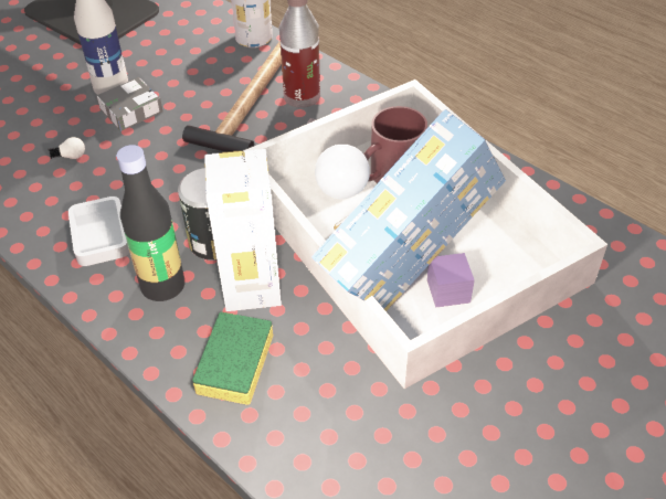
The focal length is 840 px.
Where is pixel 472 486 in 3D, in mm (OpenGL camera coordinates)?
(149, -255, -919)

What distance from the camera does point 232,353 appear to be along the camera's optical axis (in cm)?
99.9

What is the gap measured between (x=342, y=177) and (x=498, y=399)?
1.128 feet

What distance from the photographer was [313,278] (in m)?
1.114

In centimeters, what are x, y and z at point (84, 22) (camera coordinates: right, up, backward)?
(-38.4, 35.0, -127.5)

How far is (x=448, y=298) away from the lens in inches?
41.98

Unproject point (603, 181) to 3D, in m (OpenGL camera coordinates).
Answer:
(0.750, 0.189, -2.360)

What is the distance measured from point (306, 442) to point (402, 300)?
232 mm

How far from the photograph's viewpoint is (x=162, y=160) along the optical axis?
127.3 centimetres

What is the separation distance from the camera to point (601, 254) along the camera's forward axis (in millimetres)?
1057

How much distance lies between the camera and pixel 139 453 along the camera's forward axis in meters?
1.818

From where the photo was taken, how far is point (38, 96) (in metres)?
1.384

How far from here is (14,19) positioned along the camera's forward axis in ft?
5.055

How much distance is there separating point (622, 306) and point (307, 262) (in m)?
0.404

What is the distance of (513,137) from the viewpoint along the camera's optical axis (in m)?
2.489

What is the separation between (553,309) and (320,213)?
34.1 cm

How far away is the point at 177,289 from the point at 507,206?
47.0cm

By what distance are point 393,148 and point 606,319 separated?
35.6cm
